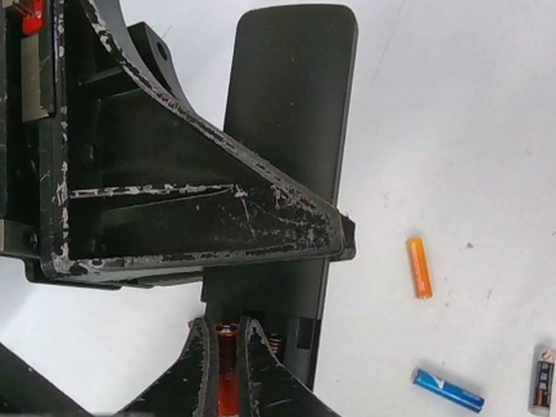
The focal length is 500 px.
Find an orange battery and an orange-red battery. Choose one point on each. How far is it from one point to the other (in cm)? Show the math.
Orange battery: pixel (421, 277), depth ≈ 34.2 cm
Orange-red battery: pixel (226, 332), depth ≈ 13.3 cm
Offset in the image plane ≈ 13.1 cm
Depth offset = 34.2 - 13.3 = 20.9 cm
Distance = √(offset in the image plane² + depth offset²) = √(13.1² + 20.9²) = 24.7 cm
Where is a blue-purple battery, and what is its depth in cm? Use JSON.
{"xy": [424, 380], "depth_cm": 32.1}
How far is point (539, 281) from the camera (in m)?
0.332
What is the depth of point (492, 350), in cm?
32.5
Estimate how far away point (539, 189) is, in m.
0.352
